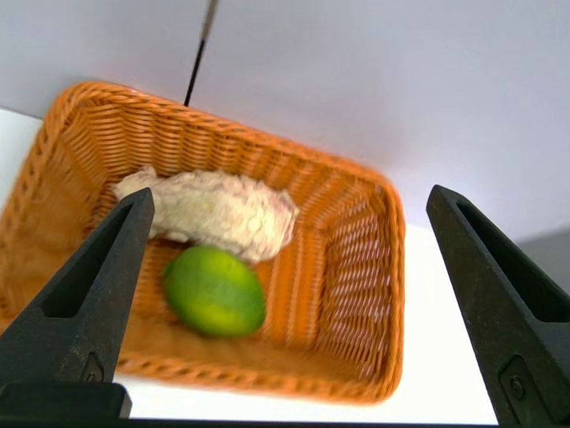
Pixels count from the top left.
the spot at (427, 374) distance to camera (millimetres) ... 406
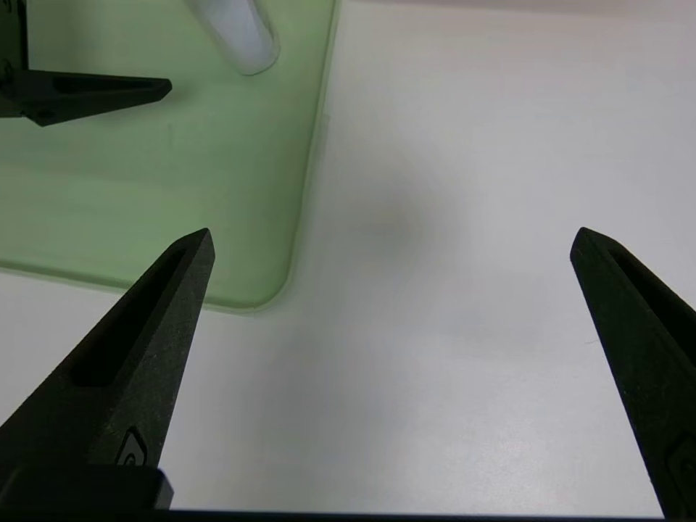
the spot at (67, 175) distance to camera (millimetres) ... 342
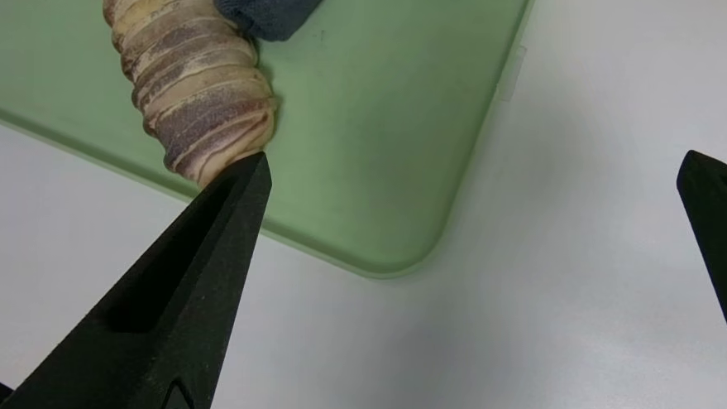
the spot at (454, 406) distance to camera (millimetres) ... 265
